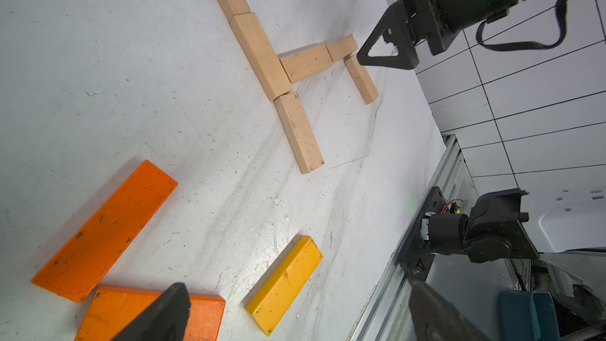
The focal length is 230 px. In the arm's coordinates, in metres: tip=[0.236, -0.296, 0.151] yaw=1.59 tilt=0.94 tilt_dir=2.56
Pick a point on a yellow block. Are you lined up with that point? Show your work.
Yellow block: at (268, 307)
Spot straight below the gripper: (201, 260)
Gap right in the image ~ 0.058 m
Gap up in the image ~ -0.040 m
Image right, in the arm's axes = (cos(yaw), sin(yaw)) = (cos(1.59), sin(1.59)) = (-0.019, 1.000)
Image up, in the arm's axes = (-sin(yaw), cos(yaw)) = (-1.000, -0.019)
Move = gap right * image right + gap up * image up = 0.058 * (-0.019, 1.000) + (-0.040) * (-1.000, -0.019) = (0.039, 0.059) m
Goal = tip + move = (0.236, -0.296) + (0.039, 0.059) = (0.275, -0.237) m
Distance to move = sqrt(0.039**2 + 0.059**2) = 0.071 m
Lined up (within 0.02 m)? 0.071 >= 0.02, so no
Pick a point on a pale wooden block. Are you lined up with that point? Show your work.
Pale wooden block: at (288, 105)
Spot straight below the gripper: (201, 260)
Gap right in the image ~ 0.076 m
Gap up in the image ~ 0.153 m
Image right, in the arm's axes = (cos(yaw), sin(yaw)) = (cos(1.59), sin(1.59)) = (-0.019, 1.000)
Image up, in the arm's axes = (-sin(yaw), cos(yaw)) = (-1.000, -0.019)
Move = gap right * image right + gap up * image up = 0.076 * (-0.019, 1.000) + 0.153 * (-1.000, -0.019) = (-0.154, 0.073) m
Goal = tip + move = (0.236, -0.296) + (-0.154, 0.073) = (0.082, -0.223) m
Distance to move = sqrt((-0.154)**2 + 0.073**2) = 0.170 m
Lined up (within 0.02 m)? 0.170 >= 0.02, so no
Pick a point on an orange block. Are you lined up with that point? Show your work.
Orange block: at (71, 274)
Spot straight below the gripper: (201, 260)
Gap right in the image ~ -0.081 m
Gap up in the image ~ 0.000 m
Image right, in the arm's axes = (cos(yaw), sin(yaw)) = (cos(1.59), sin(1.59)) = (-0.019, 1.000)
Image up, in the arm's axes = (-sin(yaw), cos(yaw)) = (-1.000, -0.019)
Move = gap right * image right + gap up * image up = -0.081 * (-0.019, 1.000) + 0.000 * (-1.000, -0.019) = (0.002, -0.081) m
Goal = tip + move = (0.236, -0.296) + (0.002, -0.081) = (0.238, -0.377) m
Distance to move = sqrt(0.002**2 + (-0.081)**2) = 0.081 m
Lined up (within 0.02 m)? 0.081 >= 0.02, so no
